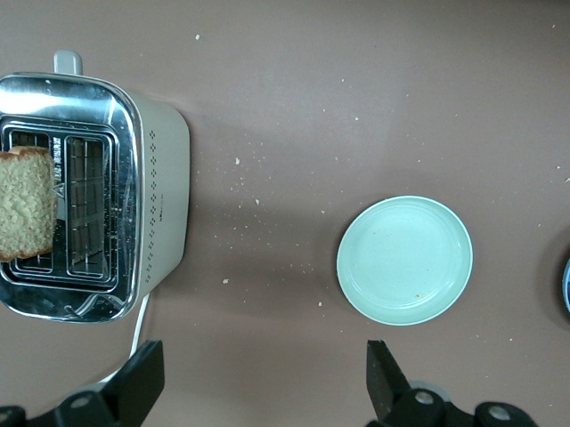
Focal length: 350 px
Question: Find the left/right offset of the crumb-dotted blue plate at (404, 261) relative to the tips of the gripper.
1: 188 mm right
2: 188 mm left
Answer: 1

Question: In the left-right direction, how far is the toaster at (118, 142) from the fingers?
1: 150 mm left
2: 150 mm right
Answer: 1

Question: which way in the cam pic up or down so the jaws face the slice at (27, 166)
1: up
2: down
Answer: 1

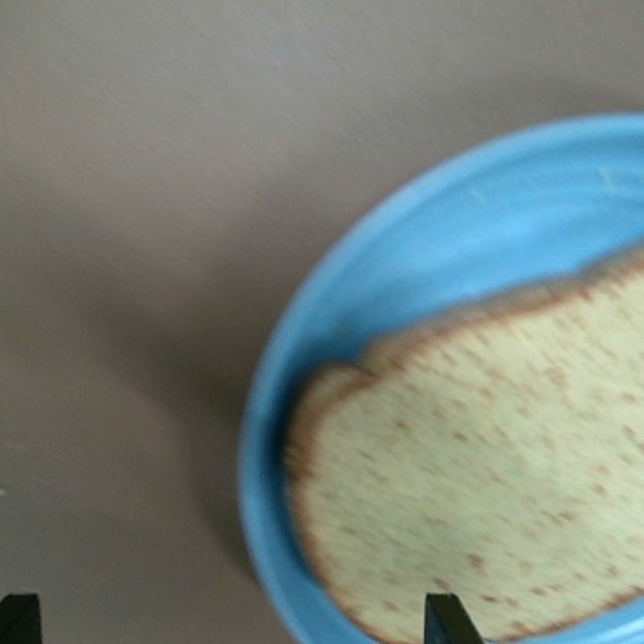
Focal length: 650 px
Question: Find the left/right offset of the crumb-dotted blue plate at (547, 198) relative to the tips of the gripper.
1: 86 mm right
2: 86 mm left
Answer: 1

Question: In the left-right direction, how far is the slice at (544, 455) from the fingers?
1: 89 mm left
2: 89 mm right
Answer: 2

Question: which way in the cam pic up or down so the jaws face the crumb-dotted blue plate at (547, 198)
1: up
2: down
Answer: 1

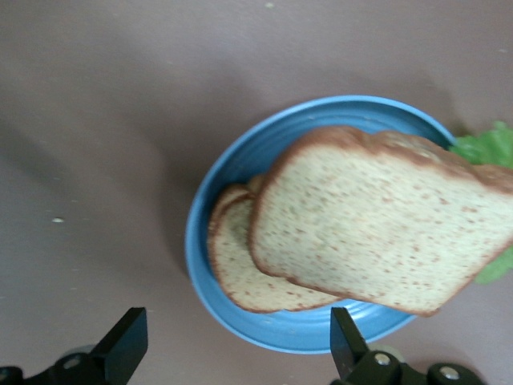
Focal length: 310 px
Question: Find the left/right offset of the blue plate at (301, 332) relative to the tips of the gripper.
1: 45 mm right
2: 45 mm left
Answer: 1

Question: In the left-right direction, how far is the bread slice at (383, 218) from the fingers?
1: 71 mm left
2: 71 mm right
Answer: 2

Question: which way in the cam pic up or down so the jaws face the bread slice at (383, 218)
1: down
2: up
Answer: 2

